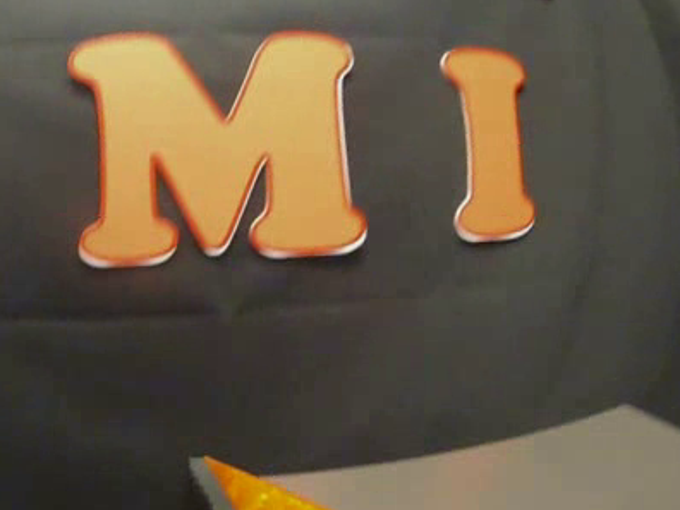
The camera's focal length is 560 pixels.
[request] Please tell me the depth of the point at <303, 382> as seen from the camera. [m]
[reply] 0.757 m
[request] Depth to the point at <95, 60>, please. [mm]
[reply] 644 mm
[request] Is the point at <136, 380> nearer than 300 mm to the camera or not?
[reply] No
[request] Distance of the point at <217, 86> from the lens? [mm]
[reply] 700 mm
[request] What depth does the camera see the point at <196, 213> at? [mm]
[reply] 687 mm
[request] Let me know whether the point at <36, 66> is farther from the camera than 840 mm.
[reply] No
